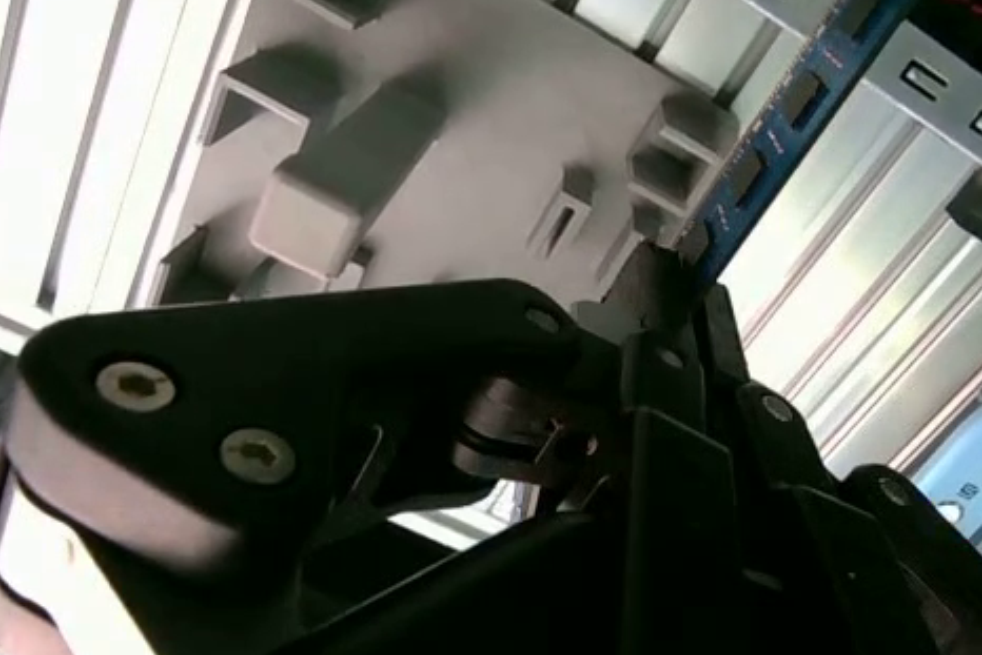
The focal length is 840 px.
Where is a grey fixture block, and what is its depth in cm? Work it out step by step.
Location: (327, 192)
Edge pixels: (303, 148), (384, 205)
Span in pixels = √((384 − 303)² + (205 − 148)²) = 99 px
Actual span ≈ 3.0 cm
Depth = focal length × actual span / span in pixels = 840 × 3.0 / 99 = 25.5 cm
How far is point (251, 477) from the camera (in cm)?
7.3
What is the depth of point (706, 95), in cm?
36.4
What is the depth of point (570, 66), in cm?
35.5
